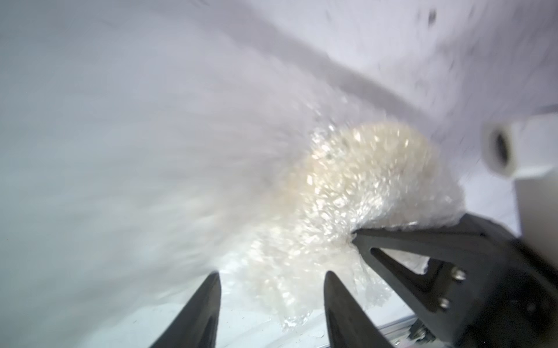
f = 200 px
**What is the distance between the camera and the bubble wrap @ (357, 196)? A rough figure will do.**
13 cm

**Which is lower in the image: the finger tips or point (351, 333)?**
point (351, 333)

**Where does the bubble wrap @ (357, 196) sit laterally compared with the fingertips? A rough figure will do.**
5 cm right

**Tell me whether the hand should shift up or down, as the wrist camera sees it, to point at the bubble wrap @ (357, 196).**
up

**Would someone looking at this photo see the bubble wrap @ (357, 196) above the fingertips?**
yes

